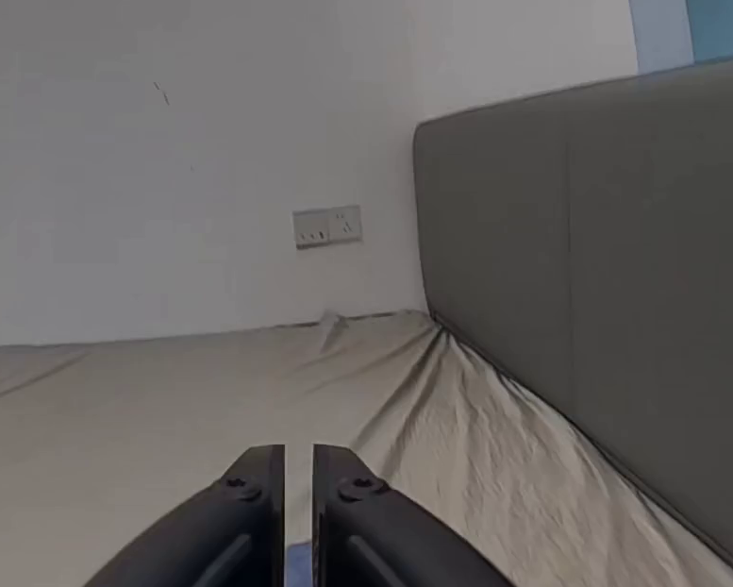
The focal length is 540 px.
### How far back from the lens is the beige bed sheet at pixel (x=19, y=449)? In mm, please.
787 millimetres.

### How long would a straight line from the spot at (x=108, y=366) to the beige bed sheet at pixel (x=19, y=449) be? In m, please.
0.403 metres.

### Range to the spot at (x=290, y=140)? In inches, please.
52.9 inches.

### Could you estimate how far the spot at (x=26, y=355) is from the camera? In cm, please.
123.9 centimetres.

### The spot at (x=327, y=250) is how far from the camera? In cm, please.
143.7 centimetres.

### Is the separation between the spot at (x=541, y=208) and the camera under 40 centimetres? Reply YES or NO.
NO.

